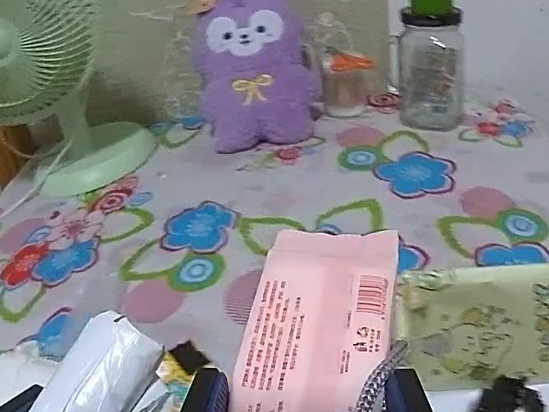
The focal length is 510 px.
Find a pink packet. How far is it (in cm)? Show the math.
Position in the image: (319, 318)
Edges: (232, 371), (359, 389)
Span in pixels = √((359 − 232)² + (389 − 371)²) = 128 px
Real span ≈ 3.3 cm
Distance from the camera = focal length × real span / span in pixels = 510 × 3.3 / 128 = 13.1 cm
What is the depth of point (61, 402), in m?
0.119
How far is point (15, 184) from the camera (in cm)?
61.9
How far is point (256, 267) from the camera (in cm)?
41.4
